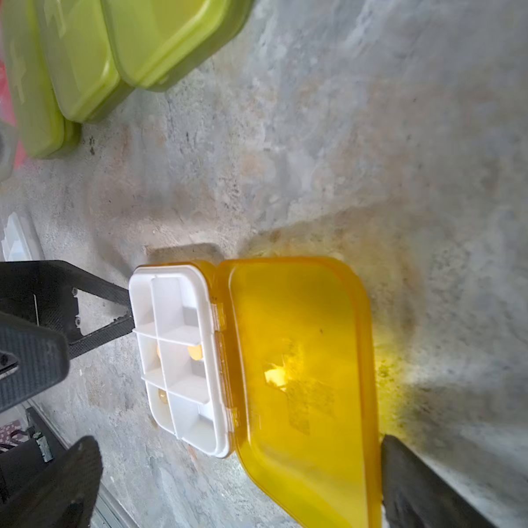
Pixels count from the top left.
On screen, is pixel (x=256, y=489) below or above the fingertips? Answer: below
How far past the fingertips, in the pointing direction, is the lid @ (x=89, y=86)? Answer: 4.7 inches
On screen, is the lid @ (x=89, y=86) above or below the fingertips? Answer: above
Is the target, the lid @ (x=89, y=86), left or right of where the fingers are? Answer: left
